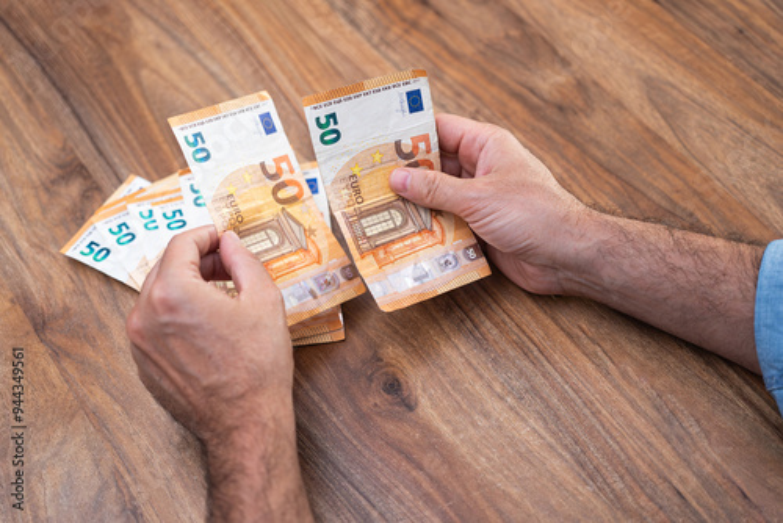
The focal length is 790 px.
- What distance is the 50 euro banknote at (368, 199) from the camera at?
- Roughly 466 mm.
- How far does pixel (184, 93) lie from the point of view of this shot?
- The camera is 520 mm from pixel (184, 93).
- How far off is pixel (234, 169) from whoever took this picture?
- Close to 461 mm.
- Distance from the 50 euro banknote at (368, 199) to pixel (141, 213)?
- That's roughly 137 mm.
- Pixel (600, 321) is how far from the camera?
- The camera is 454 mm from pixel (600, 321).
- distance from camera to pixel (141, 213)?
- It's about 474 mm away.
- Let me check the distance from pixel (600, 321) to pixel (234, 169).
- It comes to 230 mm.
